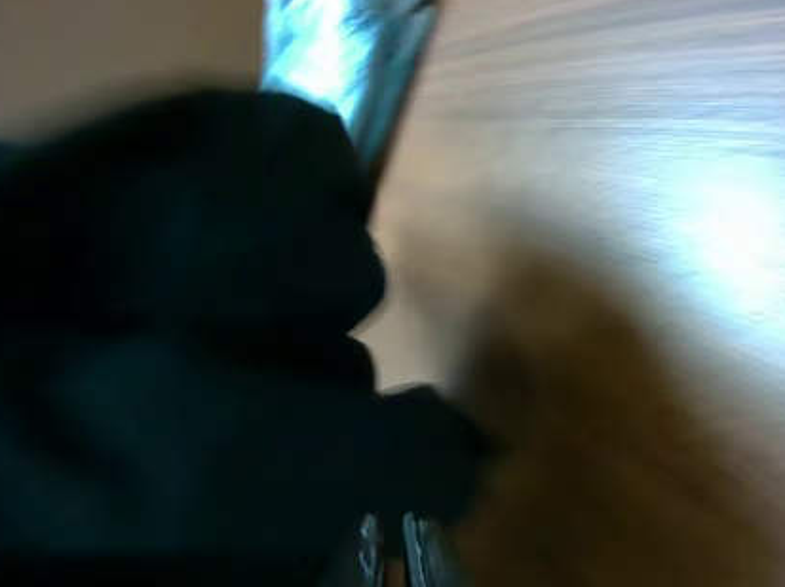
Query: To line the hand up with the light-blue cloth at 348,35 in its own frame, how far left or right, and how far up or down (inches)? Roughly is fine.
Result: left: 2, then up: 3
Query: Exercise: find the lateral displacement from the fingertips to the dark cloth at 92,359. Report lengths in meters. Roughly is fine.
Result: left: 0.09
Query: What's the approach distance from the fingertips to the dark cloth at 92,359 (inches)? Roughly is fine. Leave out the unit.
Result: 3
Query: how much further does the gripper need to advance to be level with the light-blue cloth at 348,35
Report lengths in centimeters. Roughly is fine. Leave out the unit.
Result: 43
